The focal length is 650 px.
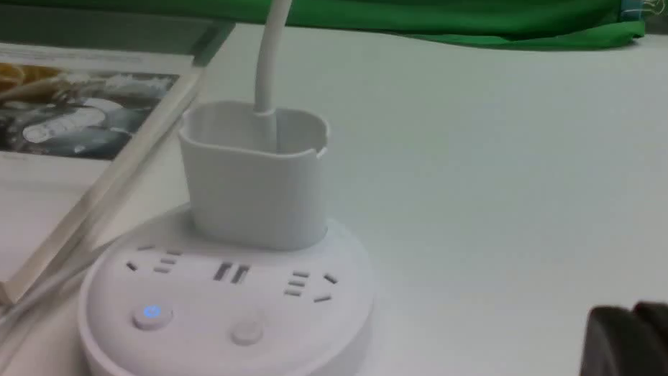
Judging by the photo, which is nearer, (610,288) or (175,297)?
(175,297)

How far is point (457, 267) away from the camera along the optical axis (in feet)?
1.171

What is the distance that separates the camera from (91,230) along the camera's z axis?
14.79 inches

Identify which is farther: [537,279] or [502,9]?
[502,9]

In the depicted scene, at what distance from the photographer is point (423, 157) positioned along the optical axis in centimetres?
44.5

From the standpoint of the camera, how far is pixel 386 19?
0.622 meters

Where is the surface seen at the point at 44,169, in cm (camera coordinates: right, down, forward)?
(-15.8, -1.0, 37.0)

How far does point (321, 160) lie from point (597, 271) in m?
0.171

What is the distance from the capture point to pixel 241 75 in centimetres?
53.9

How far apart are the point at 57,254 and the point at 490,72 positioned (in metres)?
0.374

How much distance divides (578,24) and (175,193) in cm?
42.9

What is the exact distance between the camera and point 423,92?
523 mm

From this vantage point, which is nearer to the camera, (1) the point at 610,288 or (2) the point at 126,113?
(1) the point at 610,288

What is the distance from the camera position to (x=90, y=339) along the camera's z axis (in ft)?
0.934

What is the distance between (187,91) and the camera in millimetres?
451

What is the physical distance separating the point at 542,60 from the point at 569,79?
0.133 feet

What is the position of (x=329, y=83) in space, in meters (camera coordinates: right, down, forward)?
(-0.003, -0.086, 0.533)

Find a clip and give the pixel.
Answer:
(642, 3)
